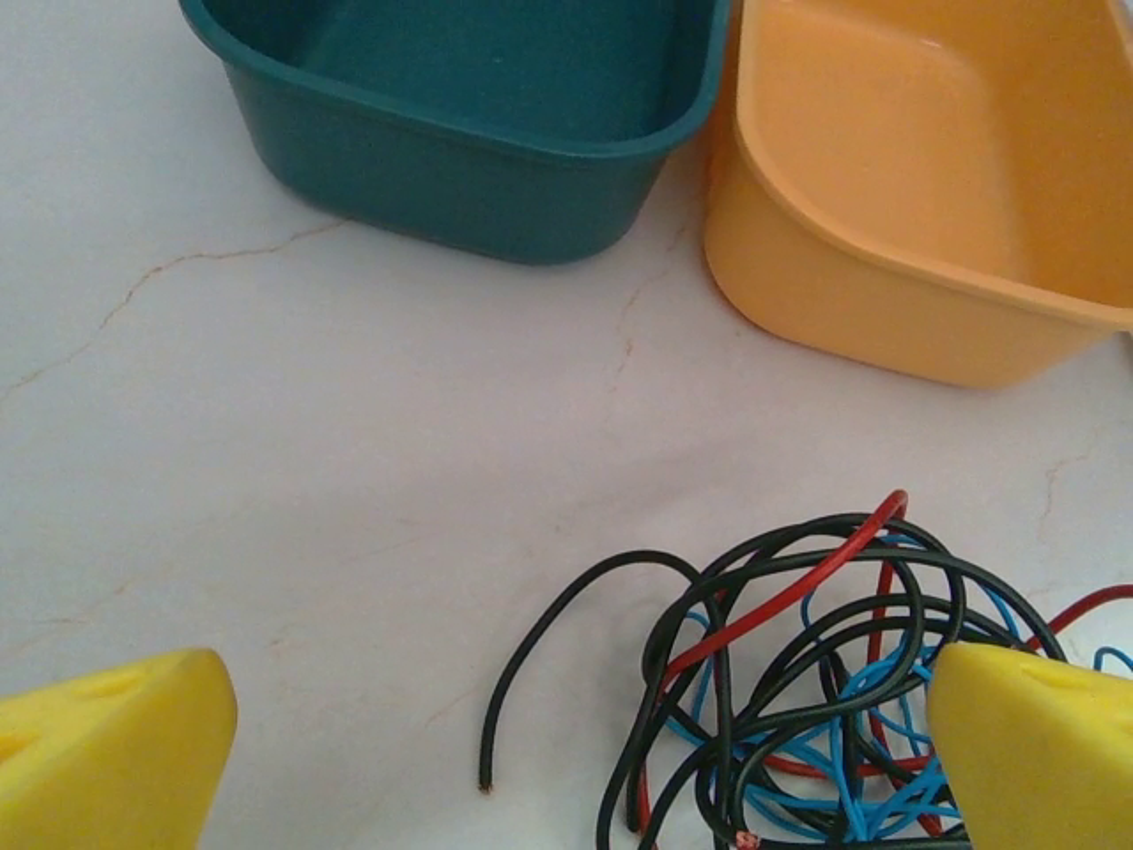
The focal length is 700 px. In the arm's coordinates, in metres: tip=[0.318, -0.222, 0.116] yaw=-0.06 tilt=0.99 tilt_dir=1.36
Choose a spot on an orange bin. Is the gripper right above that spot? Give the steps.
Orange bin: at (923, 163)
Where the gripper would land: (497, 748)
Error right in the picture ≈ 0.185 m
Error up in the picture ≈ 0.245 m
Picture right, in the arm's axes = (cos(yaw), sin(yaw)) = (cos(-0.06), sin(-0.06)) = (0.998, -0.060)
Picture up, in the arm's axes = (-sin(yaw), cos(yaw)) = (0.060, 0.998)
Move = error right × picture right + error up × picture up = 0.185 × (0.998, -0.060) + 0.245 × (0.060, 0.998) = (0.199, 0.233) m
New position = tip + move = (0.318, -0.222) + (0.199, 0.233) = (0.517, 0.011) m
Length of the move = √(0.199² + 0.233²) = 0.306 m
Lined up (within 0.02 m)? 0.306 ≥ 0.02, so no
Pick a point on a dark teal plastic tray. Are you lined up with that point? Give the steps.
Dark teal plastic tray: at (501, 128)
Where the gripper would land: (497, 748)
Error right in the picture ≈ -0.013 m
Error up in the picture ≈ 0.147 m
Picture right, in the arm's axes = (cos(yaw), sin(yaw)) = (cos(-0.06), sin(-0.06)) = (0.998, -0.060)
Picture up, in the arm's axes = (-sin(yaw), cos(yaw)) = (0.060, 0.998)
Move = error right × picture right + error up × picture up = -0.013 × (0.998, -0.060) + 0.147 × (0.060, 0.998) = (-0.004, 0.147) m
New position = tip + move = (0.318, -0.222) + (-0.004, 0.147) = (0.314, -0.075) m
Length of the move = √((-0.004)² + 0.147²) = 0.147 m
Lined up (within 0.02 m)? 0.147 ≥ 0.02, so no
